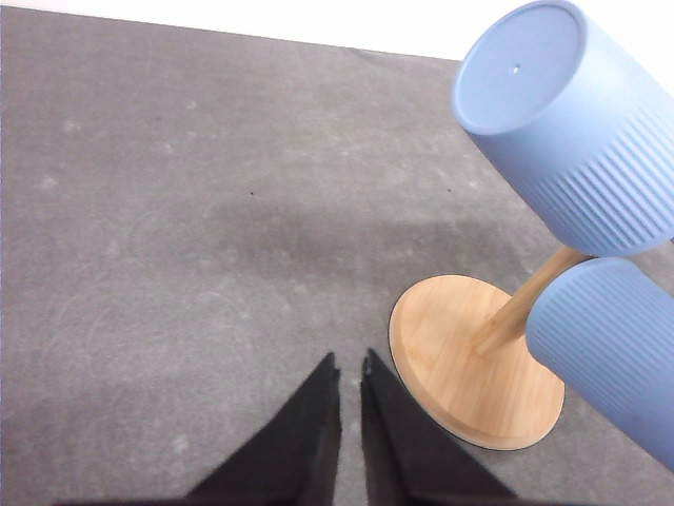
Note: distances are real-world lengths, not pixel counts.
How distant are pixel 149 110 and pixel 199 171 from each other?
0.313 ft

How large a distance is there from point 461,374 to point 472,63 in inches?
9.54

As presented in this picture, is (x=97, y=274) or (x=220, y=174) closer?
(x=97, y=274)

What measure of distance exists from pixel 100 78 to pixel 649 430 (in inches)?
21.00

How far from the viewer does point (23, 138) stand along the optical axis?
15.89 inches

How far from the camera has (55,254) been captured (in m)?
0.344

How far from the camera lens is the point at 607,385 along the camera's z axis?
21.6 centimetres

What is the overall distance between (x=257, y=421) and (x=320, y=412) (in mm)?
238

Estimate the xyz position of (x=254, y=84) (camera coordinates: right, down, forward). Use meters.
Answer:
(-0.112, -0.195, 0.560)

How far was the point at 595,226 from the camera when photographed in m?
0.226

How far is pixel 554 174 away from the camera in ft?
0.678

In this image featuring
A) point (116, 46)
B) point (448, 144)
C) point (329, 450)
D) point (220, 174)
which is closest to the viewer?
point (329, 450)

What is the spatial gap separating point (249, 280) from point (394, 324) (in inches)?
4.82

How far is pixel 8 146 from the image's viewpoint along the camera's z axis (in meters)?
0.394

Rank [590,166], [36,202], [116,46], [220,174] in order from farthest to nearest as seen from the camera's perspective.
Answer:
1. [116,46]
2. [220,174]
3. [36,202]
4. [590,166]

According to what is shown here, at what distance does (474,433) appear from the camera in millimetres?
346

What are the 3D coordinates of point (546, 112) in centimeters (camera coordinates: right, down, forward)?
(7.3, -5.2, 18.0)

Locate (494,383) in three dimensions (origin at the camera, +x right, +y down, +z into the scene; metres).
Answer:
(0.112, 0.102, 0.374)

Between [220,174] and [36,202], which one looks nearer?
[36,202]

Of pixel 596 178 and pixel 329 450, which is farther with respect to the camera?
pixel 596 178

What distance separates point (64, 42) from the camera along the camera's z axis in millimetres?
503

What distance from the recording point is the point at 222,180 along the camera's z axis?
17.49 inches

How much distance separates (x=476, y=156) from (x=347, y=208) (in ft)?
0.748
